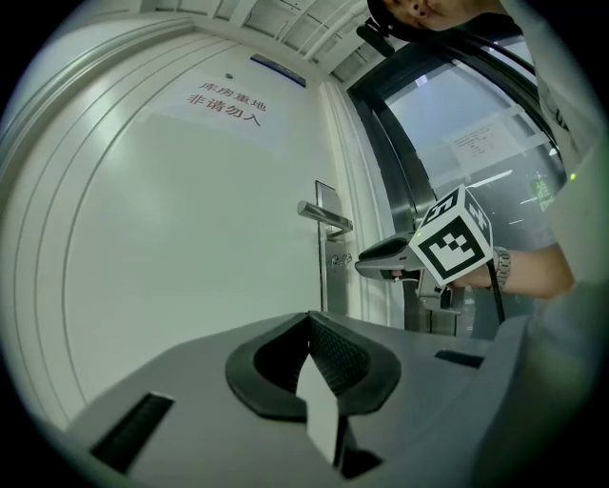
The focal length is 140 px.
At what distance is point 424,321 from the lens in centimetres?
41.4

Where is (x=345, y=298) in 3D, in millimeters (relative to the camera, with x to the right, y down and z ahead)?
(91, 126, 305)

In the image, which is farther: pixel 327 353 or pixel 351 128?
pixel 351 128

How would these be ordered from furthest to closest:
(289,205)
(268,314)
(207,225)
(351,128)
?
(351,128)
(289,205)
(268,314)
(207,225)

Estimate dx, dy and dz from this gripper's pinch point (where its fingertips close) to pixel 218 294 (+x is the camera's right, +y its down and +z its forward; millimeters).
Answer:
(-129, 18, 66)

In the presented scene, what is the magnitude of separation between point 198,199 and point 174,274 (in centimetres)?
11.3

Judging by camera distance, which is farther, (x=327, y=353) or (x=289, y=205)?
(x=289, y=205)

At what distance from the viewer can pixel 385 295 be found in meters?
0.33

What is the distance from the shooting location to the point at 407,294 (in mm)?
453

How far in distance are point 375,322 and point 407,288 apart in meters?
0.27

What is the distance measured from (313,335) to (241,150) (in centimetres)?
31.7

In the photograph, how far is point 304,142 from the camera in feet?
1.16

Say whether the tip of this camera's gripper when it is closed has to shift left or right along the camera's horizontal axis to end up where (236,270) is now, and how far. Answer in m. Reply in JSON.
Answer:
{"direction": "left", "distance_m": 0.110}

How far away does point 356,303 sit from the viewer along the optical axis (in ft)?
0.99

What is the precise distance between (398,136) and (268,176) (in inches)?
33.54

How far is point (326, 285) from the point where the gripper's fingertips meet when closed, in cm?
17.7

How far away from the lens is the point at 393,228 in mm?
504

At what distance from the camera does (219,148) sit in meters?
0.21

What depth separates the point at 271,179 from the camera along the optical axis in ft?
0.88

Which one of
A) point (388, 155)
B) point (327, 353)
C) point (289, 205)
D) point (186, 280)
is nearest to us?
point (327, 353)

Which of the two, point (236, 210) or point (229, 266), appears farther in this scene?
point (236, 210)

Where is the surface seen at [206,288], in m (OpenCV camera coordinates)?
(-0.134, 0.062, 0.168)

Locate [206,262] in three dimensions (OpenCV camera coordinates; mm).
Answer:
(-136, 27, 176)

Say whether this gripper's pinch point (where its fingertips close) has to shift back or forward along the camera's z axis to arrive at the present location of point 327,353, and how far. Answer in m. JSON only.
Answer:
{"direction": "back", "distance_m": 0.031}

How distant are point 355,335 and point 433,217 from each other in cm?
14.2

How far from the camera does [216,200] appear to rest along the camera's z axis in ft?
0.65

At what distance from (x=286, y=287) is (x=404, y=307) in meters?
0.48
